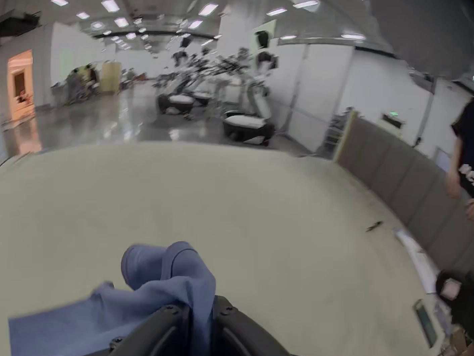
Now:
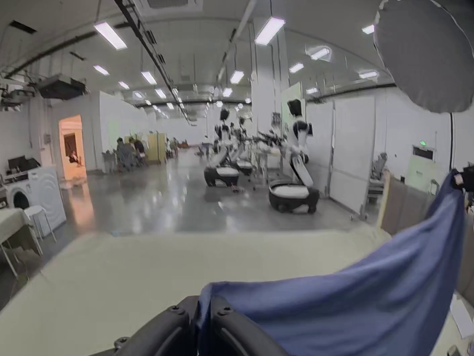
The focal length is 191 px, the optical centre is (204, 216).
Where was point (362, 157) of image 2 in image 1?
[326, 100]
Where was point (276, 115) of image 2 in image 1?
[243, 51]
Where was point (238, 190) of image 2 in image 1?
[190, 117]
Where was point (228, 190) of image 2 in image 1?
[180, 117]
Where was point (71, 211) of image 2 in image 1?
[17, 151]
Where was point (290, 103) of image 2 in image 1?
[257, 34]
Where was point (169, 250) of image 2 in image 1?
[91, 158]
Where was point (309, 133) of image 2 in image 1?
[273, 66]
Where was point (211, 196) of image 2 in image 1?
[162, 123]
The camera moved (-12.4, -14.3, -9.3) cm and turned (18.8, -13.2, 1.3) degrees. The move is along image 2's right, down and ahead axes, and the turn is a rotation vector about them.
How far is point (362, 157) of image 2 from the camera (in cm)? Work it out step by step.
In image 1: (326, 100)
Lens distortion: too large to triangulate
Depth by eye ≈ 208.1 cm
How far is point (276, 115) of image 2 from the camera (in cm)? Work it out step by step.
In image 1: (243, 51)
Lens distortion: too large to triangulate
Depth by eye ≈ 500.5 cm
